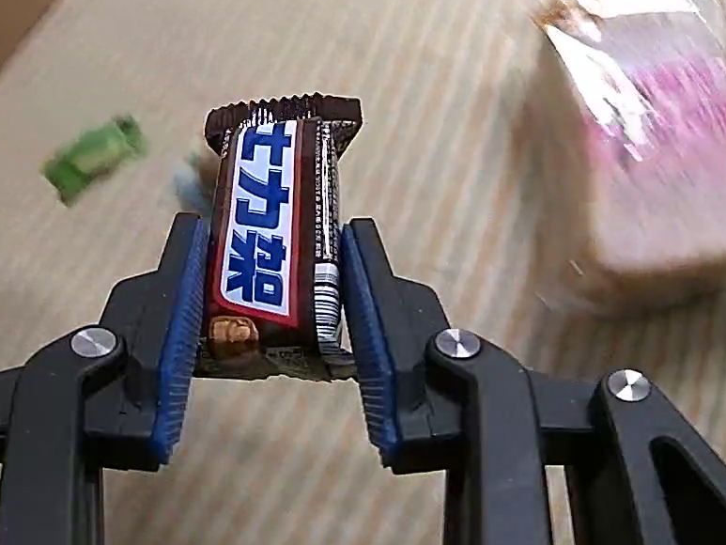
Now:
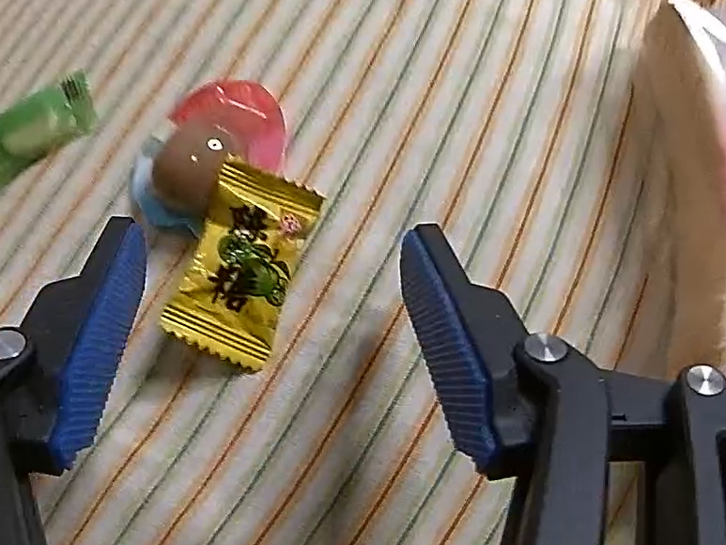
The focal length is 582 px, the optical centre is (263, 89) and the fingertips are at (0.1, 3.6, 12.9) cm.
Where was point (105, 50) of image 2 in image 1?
[144, 93]
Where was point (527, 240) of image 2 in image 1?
[458, 200]
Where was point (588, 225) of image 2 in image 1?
[501, 188]
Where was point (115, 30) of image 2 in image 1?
[150, 79]
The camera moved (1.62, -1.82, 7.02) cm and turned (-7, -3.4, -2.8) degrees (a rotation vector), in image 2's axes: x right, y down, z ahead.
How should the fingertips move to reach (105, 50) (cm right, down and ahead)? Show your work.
In image 1: (144, 93)
Lens distortion: small
Without the rotation = (144, 93) rotated by (7, 3.4, 2.8) degrees = (181, 17)
Parallax in x = 181 - 105 = 76 px
Pixels from centre = 181 - 263 = -82 px
Depth = (focal length × move right - pixels from centre × move ahead) / parallax = (582 × 1.62 - (-82) × 7.02) / 76 = (942.84 - (-575.64)) / 76 = 1518.48 / 76 = 20.0 cm
Right of the camera ≈ -5.6 cm
Down from the camera ≈ -1.4 cm
From the fingertips = (right, down, depth) - fingertips = (-5.6, -1.4, 20.0) - (0.1, 3.6, 12.9) = (-5.7, -5.0, 7.1) cm
Between the fingers? no
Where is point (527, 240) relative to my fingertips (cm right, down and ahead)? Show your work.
In image 1: (458, 200)
Lens distortion: large, but it has little effect on this depth
Without the rotation = (458, 200) rotated by (7, 3.4, 2.8) degrees = (490, 139)
Parallax in y = 139 - 240 = -101 px
Pixels from centre = 139 - 89 = 50 px
Depth = (focal length × move down - pixels from centre × move ahead) / parallax = (582 × (-1.82) - 50 × 7.02) / (-101) = (-1059.24 - 351) / (-101) = -1410.24 / (-101) = 14.0 cm
Right of the camera ≈ 7.0 cm
Down from the camera ≈ 4.0 cm
From the fingertips = (right, down, depth) - fingertips = (7.0, 4.0, 14.0) - (0.1, 3.6, 12.9) = (6.9, 0.4, 1.1) cm
Between the fingers? no
